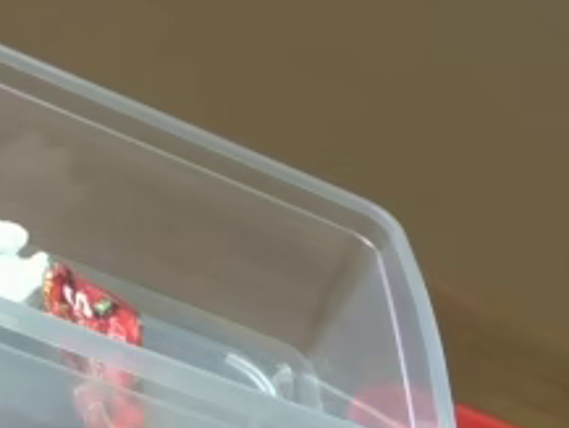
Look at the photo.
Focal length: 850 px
i need the depth for point (483, 413)
=> approx. 50.3 centimeters
Distance from point (426, 98) to point (111, 22)?
=> approx. 21.8 centimeters
How far does the camera sit from point (426, 98)?
=> approx. 59.2 centimeters
What depth would a depth sensor at the camera report for point (255, 379)?
=> approx. 42.0 centimeters
Of point (61, 224) and point (347, 150), which lies nearer to the camera?
=> point (61, 224)
